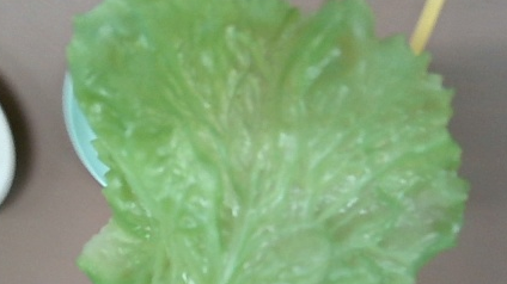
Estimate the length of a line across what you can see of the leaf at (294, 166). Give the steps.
Real size ≈ 10.7 cm
Edges: (107, 176), (459, 159)
Apparent size = √((459 − 107)² + (176 − 159)²) = 352 px
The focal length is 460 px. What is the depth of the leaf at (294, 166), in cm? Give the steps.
Distance = focal length × real size ÷ apparent size = 460 × 10.7 ÷ 352 = 14.0 cm
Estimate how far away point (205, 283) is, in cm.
13.0
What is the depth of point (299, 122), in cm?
13.2
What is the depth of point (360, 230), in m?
0.14
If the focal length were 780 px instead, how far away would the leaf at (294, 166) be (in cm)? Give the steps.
Distance = focal length × real size ÷ apparent size = 780 × 10.7 ÷ 352 = 23.7 cm
